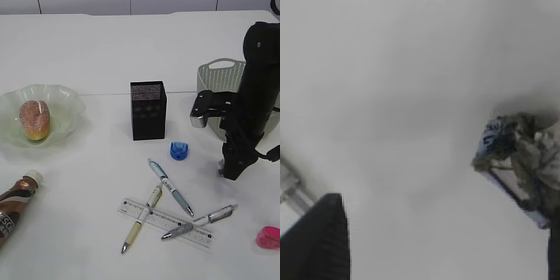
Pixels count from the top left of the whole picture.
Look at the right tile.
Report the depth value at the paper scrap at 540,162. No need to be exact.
14 centimeters

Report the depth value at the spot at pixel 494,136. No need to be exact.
15 centimeters

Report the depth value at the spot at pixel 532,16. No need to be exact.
15 centimeters

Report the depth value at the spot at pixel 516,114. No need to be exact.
15 centimeters

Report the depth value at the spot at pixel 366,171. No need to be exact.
17 centimeters

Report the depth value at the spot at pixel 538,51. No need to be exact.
15 centimeters

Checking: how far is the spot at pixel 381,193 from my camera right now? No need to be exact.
17 centimeters

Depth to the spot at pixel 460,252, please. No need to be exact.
18 centimeters

